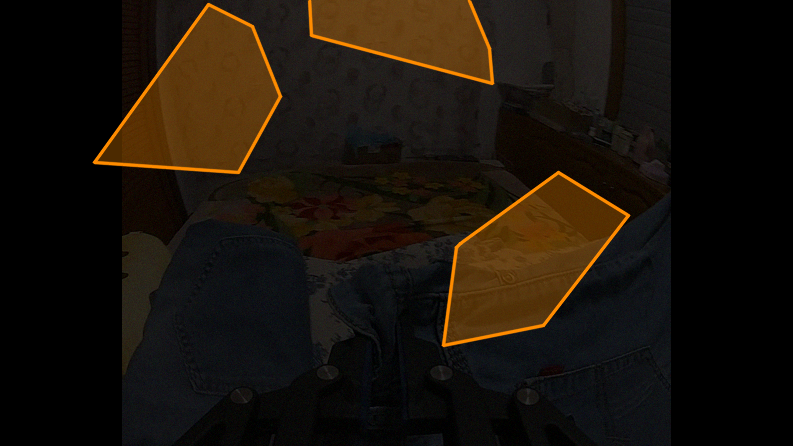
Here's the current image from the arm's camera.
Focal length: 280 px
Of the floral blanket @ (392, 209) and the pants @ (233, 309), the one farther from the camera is the floral blanket.
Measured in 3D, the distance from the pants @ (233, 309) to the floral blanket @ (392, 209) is 77 centimeters.
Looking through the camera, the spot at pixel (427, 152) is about 210 centimeters away.
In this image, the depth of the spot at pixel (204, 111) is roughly 153 centimeters.
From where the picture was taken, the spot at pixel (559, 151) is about 154 centimeters away.
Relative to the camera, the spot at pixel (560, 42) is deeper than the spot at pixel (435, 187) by 42 centimeters.
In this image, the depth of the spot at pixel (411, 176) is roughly 123 centimeters.
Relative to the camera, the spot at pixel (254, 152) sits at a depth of 179 centimeters.
